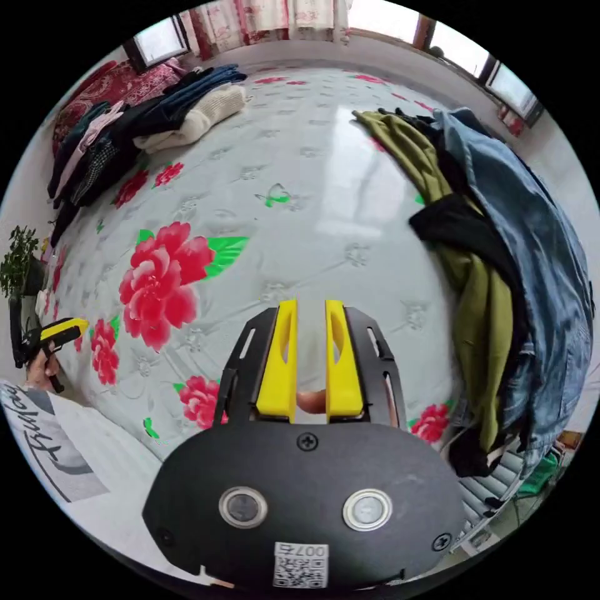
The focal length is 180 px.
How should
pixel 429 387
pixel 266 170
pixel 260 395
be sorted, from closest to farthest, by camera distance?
1. pixel 260 395
2. pixel 429 387
3. pixel 266 170

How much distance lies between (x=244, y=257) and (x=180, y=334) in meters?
0.132

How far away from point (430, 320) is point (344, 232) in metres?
0.166

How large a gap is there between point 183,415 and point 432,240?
1.445 feet

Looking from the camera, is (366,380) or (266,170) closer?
(366,380)

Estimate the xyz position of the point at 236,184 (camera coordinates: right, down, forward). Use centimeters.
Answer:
(-10.4, -19.6, 23.3)

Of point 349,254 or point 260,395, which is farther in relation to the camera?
point 349,254

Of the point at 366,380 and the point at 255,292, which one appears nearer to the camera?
the point at 366,380

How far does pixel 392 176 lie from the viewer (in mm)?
234

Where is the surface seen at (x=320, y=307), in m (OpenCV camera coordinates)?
(0.023, 0.001, 0.200)

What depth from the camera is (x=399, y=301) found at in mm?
203

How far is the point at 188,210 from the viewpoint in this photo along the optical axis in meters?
0.229

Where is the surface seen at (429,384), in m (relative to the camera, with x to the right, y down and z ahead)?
(0.176, 0.108, 0.191)

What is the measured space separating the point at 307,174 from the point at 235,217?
13.3 cm

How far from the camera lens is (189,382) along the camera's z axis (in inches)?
7.49

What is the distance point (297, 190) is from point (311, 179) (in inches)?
1.29

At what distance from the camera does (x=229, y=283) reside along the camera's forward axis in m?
0.205

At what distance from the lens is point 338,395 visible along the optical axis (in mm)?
63

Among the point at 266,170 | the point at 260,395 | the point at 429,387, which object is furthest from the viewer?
the point at 266,170

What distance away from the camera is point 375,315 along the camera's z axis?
0.201 m

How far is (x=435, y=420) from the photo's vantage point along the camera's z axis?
18.4 cm

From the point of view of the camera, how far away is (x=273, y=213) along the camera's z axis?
8.67 inches

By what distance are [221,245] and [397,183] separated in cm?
30.1
